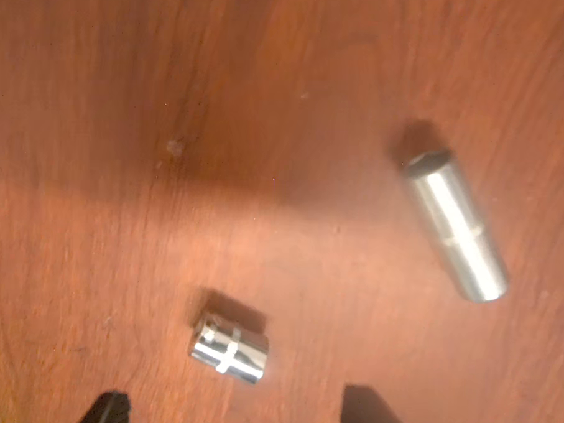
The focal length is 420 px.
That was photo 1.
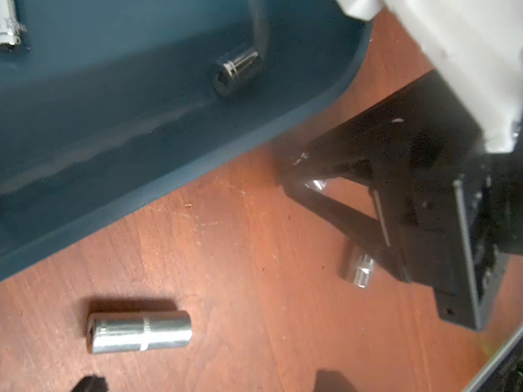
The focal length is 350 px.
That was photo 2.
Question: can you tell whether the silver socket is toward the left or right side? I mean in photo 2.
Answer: Left.

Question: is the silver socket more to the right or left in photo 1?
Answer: Right.

